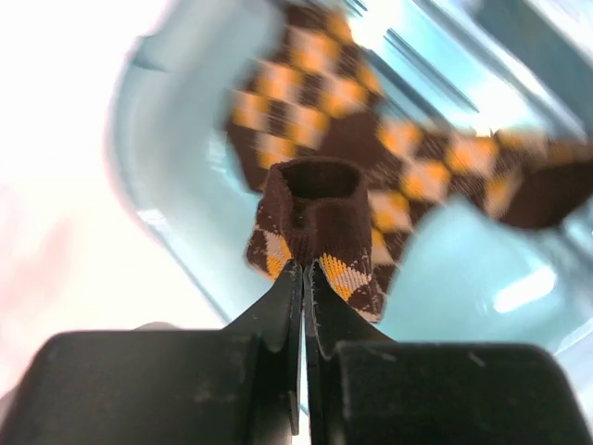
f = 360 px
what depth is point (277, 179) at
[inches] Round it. It's roughly 6 inches from the lens.
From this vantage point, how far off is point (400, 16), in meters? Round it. About 0.25 meters.
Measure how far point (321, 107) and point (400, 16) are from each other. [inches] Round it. They're about 3 inches apart.
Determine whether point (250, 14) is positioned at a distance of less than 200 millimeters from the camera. No.
